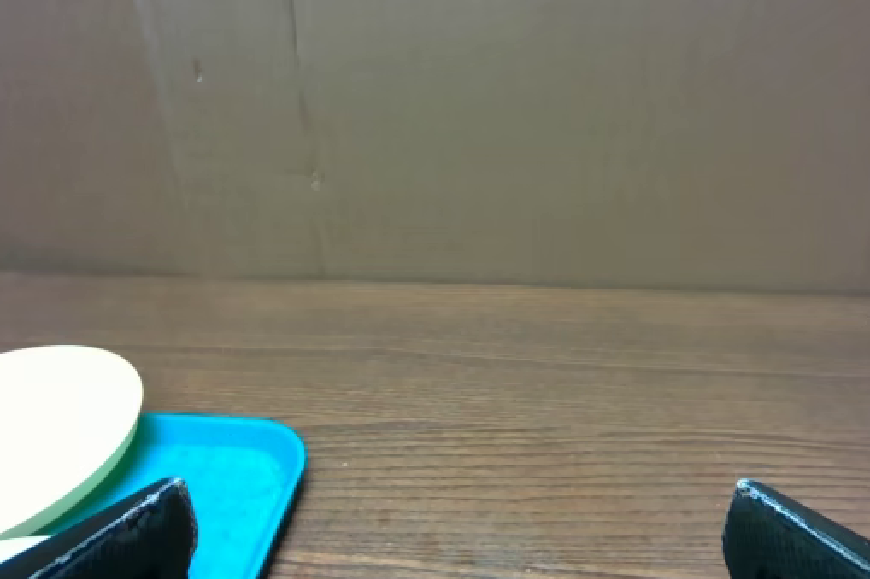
What's the horizontal offset of the lime-green-rimmed plate @ <17, 427> from the tool tip in this view, in m? Answer in a sentence. I'd say 0.302 m left.
What's the approach-axis offset to the lime-green-rimmed plate @ <17, 427> from the fingertips, in m? Tell me briefly. Around 0.233 m forward.
